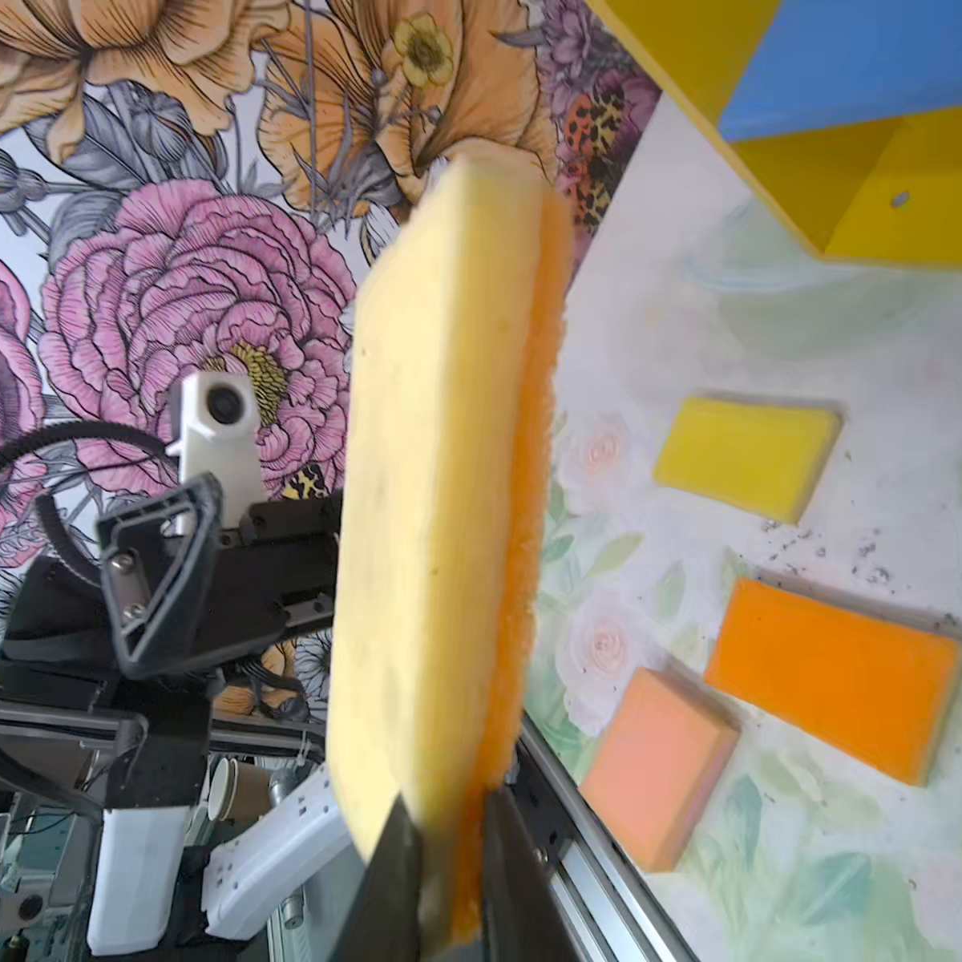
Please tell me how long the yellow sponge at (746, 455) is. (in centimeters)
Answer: Approximately 10.8 cm
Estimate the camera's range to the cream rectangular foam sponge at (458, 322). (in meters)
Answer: Approximately 0.074 m
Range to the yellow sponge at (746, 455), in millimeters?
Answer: Approximately 376 mm
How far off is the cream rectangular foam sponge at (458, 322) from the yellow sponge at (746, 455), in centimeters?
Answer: Approximately 36.6 cm
